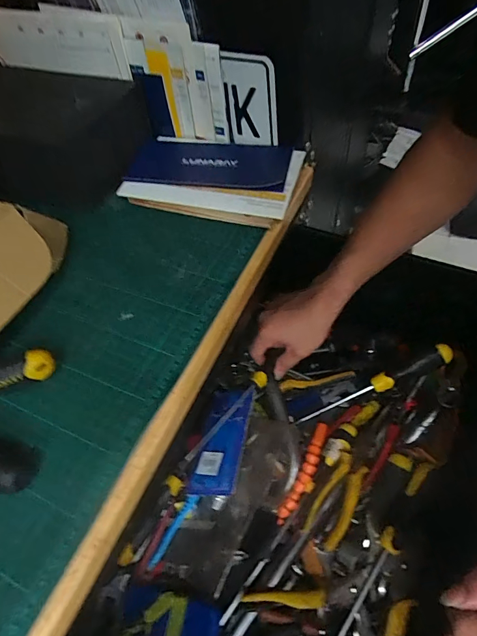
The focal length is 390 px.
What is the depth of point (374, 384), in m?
0.546
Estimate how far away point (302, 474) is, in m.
0.495
